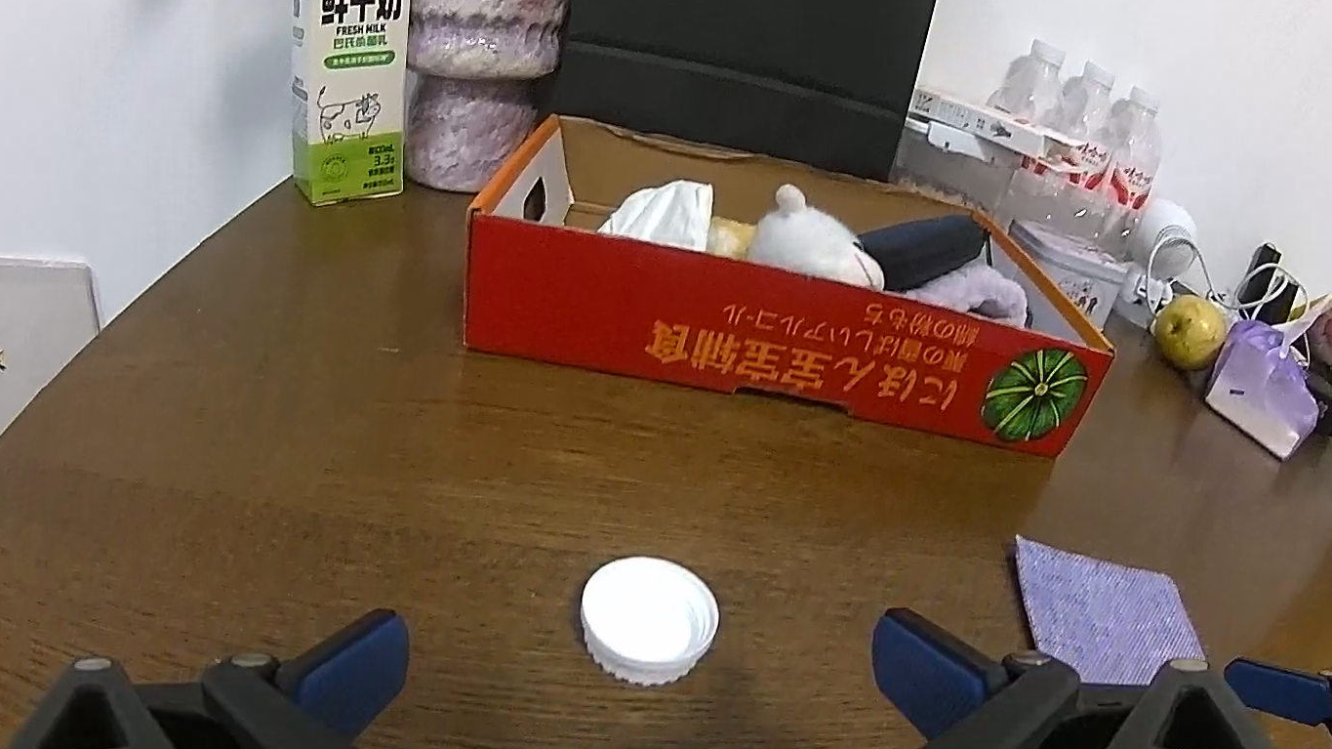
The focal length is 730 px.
Is the red cardboard box @ <773, 361> farther from the camera than the pouch @ <1105, 610>, or is it the other way around? Answer in JSON. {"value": "red cardboard box"}
How much jaw opening does the white screw cap @ <651, 620> require in cm? Answer in JSON. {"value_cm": 4.2}
need distance the milk carton @ <351, 49> to the white plush toy @ <817, 244>
Measure in cm. Answer in JSON. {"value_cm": 34.6}
Estimate the camera's range to the purple vase @ <488, 29>. Measure in cm. Answer in JSON. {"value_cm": 44.3}
Depth to the white screw cap @ <651, 620>, please. Measure in cm. Answer in JSON. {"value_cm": 21.0}
